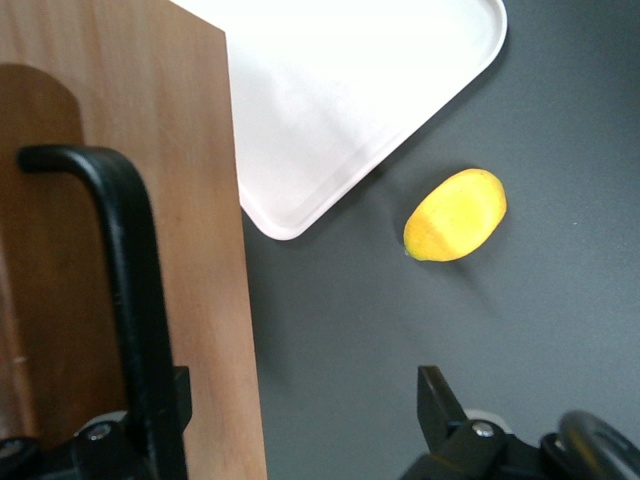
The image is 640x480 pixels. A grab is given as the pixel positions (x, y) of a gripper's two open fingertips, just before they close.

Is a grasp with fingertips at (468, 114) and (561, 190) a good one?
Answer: No

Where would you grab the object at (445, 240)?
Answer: [[420, 185], [489, 249]]

